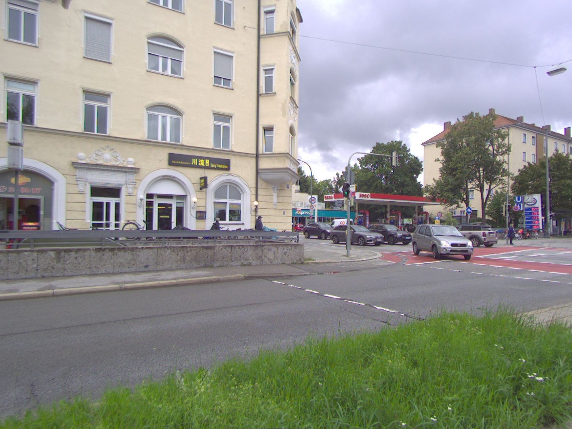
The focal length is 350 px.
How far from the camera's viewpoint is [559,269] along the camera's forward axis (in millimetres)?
11949

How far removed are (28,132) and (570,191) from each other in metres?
53.8

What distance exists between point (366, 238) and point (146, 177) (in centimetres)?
1513

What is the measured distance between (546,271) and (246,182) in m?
14.8

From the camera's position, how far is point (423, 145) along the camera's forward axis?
2705 inches

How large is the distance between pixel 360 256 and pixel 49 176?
564 inches

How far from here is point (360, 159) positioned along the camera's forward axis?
7774cm

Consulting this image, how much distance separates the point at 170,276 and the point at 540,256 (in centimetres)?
1593

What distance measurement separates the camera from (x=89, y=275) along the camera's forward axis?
8948 mm

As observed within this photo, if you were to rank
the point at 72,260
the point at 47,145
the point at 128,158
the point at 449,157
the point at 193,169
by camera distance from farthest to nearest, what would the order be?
1. the point at 449,157
2. the point at 193,169
3. the point at 128,158
4. the point at 47,145
5. the point at 72,260

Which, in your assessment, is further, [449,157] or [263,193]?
[449,157]

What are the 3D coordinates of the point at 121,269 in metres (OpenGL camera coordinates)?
(-4.61, -1.47, -9.75)

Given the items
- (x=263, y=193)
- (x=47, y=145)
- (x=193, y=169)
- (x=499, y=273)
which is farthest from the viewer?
(x=263, y=193)

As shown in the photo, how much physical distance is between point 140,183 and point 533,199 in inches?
1729

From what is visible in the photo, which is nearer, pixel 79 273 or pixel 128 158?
pixel 79 273

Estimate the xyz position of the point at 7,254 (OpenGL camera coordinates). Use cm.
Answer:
(-677, -94, -841)

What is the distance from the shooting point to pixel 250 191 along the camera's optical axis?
21.1 m

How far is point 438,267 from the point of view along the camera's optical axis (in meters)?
12.1

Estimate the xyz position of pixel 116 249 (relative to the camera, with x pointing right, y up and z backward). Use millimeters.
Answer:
(-4710, -939, -9684)

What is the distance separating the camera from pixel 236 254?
1162 cm

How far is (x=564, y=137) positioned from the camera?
64.4 m

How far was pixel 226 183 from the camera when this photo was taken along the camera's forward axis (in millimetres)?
20589
